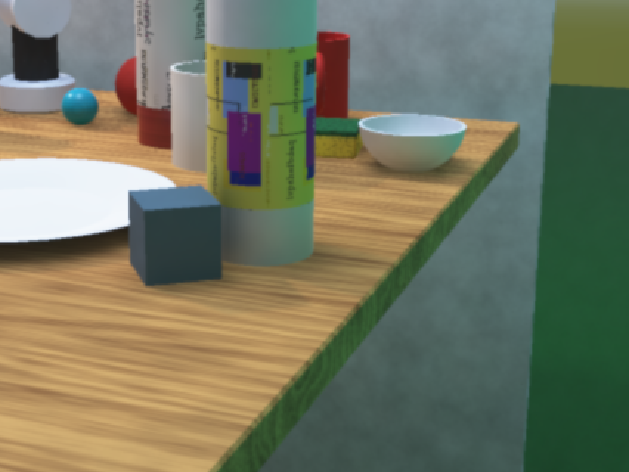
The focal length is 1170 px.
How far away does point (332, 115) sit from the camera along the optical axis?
4.104 feet

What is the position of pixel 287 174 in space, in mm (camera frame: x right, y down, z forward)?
(-18, -42, 789)

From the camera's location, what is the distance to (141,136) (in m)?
1.156

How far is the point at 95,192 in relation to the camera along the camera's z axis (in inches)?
37.84

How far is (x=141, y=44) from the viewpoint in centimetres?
112.5

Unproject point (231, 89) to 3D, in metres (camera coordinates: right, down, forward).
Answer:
(-0.055, -0.098, 0.772)

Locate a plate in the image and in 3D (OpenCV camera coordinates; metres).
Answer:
(8,201), at (-0.248, -0.028, 0.934)

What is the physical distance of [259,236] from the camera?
0.797 meters

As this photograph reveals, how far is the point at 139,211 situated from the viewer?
2.487 feet

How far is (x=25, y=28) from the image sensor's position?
1265 mm

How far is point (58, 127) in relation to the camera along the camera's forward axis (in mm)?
1230
